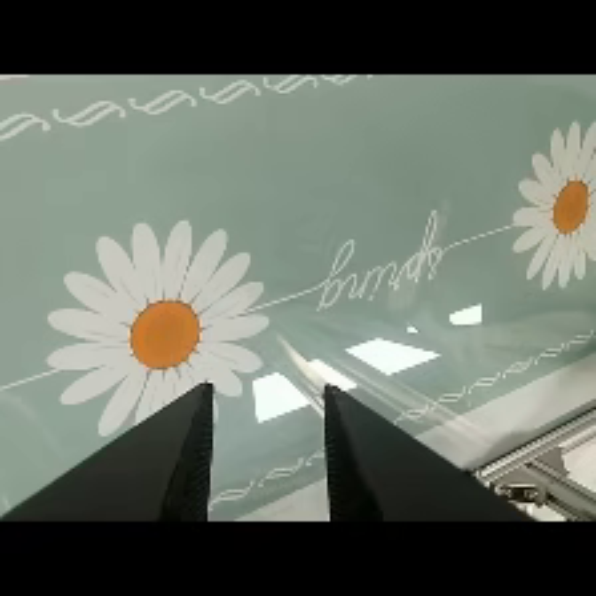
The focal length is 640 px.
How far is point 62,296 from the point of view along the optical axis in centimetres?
29.2

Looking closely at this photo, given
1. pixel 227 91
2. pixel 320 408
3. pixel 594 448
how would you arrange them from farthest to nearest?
pixel 594 448, pixel 320 408, pixel 227 91

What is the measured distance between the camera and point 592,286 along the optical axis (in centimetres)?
49.6

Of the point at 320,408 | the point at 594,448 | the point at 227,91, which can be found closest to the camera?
the point at 227,91

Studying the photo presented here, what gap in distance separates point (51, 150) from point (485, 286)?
29.2cm

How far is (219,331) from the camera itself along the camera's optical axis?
0.338 m

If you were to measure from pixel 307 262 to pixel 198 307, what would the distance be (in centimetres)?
6.8

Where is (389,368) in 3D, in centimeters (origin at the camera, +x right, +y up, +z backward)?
(7.2, -3.8, -40.9)

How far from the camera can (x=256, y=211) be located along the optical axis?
330 mm

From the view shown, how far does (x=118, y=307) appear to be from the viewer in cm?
30.6

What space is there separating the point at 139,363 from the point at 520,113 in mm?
284

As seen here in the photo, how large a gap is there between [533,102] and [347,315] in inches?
7.32

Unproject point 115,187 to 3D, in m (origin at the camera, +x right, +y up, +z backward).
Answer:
(-0.074, 0.055, -0.291)

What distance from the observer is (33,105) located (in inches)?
10.42

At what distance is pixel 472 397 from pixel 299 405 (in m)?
0.150

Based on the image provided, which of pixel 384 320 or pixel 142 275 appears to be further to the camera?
pixel 384 320

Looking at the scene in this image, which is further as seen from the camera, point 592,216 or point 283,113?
point 592,216

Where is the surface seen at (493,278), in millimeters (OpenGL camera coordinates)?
(147, 21, -437)

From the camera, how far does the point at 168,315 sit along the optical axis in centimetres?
32.1

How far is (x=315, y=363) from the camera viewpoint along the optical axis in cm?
37.7

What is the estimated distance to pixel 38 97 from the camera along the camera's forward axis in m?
0.265

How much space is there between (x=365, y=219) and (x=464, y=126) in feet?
0.287
